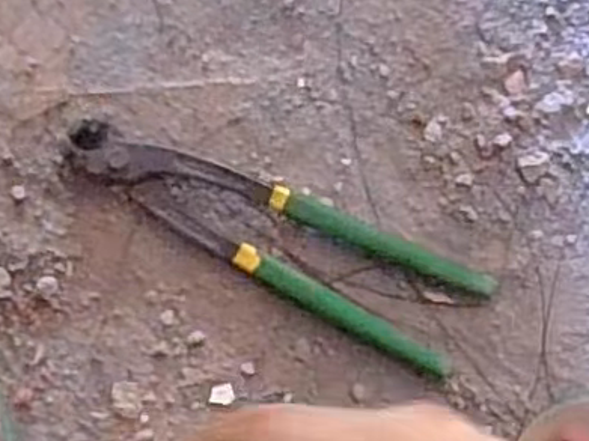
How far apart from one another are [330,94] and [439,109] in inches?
2.18

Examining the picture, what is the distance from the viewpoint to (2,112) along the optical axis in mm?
451

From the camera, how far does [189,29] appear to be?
1.465 ft

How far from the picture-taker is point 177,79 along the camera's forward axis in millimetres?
451

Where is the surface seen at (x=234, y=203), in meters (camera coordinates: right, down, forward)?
(-0.030, -0.008, 0.457)

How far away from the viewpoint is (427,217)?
458 millimetres

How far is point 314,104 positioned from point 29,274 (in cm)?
16.7

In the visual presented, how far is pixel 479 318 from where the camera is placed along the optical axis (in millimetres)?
468

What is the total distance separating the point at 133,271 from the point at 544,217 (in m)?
0.21

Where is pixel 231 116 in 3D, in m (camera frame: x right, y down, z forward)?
(-0.032, -0.052, 0.452)

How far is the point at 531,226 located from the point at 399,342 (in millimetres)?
92

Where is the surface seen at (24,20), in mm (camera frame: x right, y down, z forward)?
(-131, -98, 445)

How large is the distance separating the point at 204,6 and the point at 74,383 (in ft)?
0.67

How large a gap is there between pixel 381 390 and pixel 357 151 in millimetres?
128

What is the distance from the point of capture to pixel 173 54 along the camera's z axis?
449 millimetres

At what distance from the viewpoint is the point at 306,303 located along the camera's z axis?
1.537 ft

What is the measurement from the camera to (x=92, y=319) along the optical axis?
1.528 feet

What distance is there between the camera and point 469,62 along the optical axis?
0.45m
